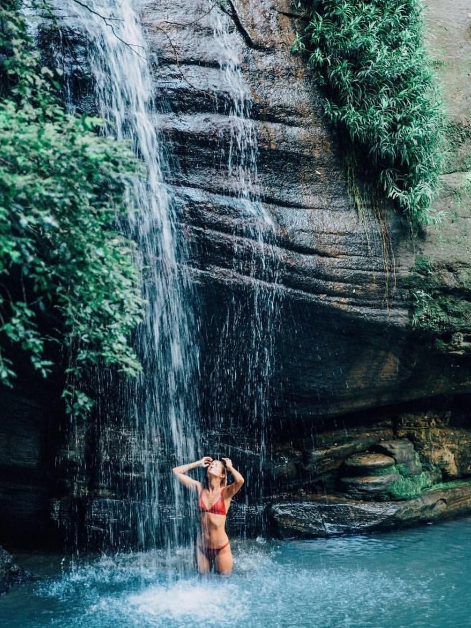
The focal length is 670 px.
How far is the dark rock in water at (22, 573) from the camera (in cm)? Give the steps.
Opposite edges: (9, 576), (34, 577)
Actual size ≈ 29.8 cm
Size in pixels = √((34 − 9)² + (577 − 576)²) = 25 px
Distance from the camera = focal length × actual size ÷ size in pixels = 670 × 29.8 ÷ 25 = 798.6 cm
